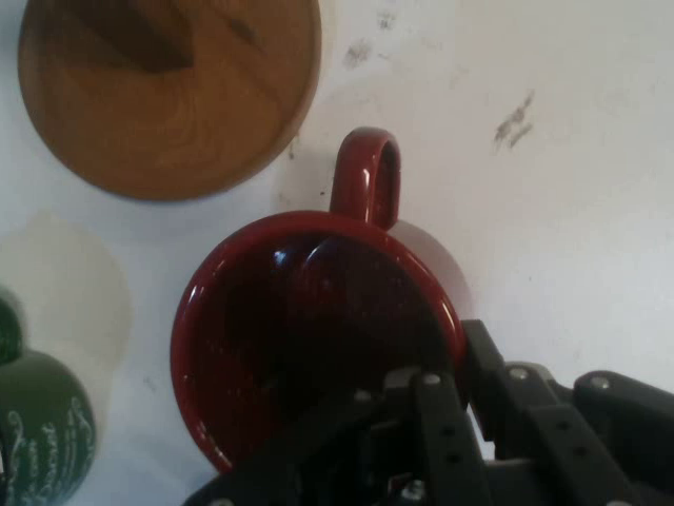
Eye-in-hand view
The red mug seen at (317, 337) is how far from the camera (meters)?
Looks like 0.239 m.
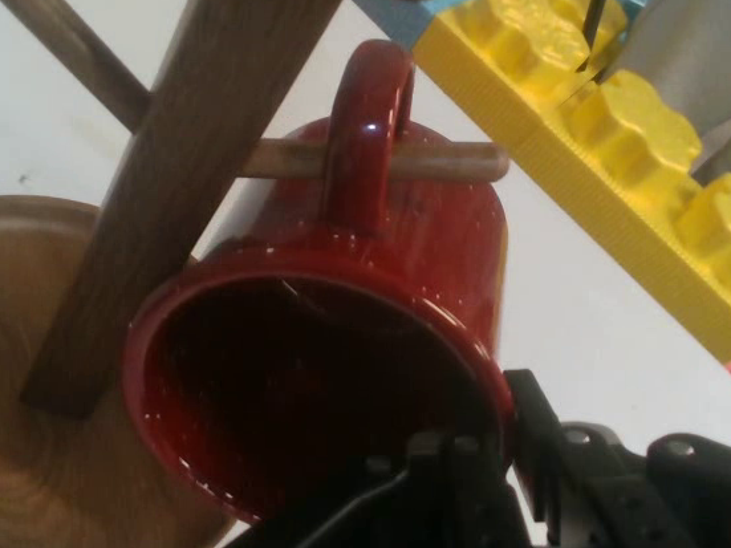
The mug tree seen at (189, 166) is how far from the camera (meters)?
Looks like 0.175 m.
